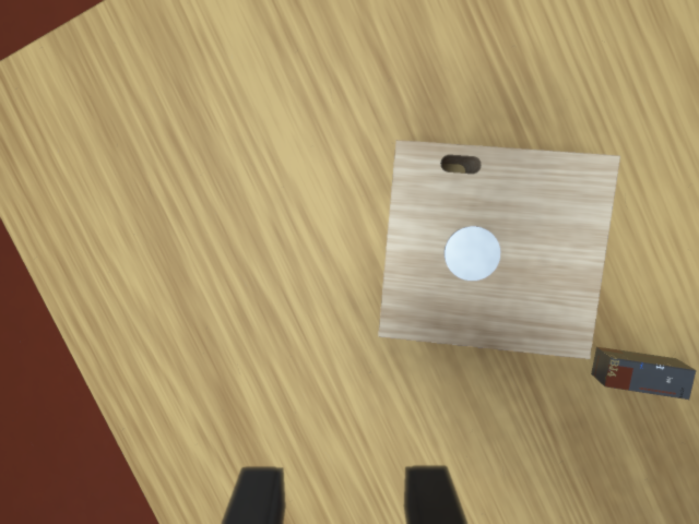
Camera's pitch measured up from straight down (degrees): 9 deg
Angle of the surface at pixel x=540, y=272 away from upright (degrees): 90 deg
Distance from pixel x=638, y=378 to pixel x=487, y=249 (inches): 6 inches
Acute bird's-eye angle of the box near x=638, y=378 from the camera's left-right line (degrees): 7 deg
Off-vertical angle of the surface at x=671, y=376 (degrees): 90 deg
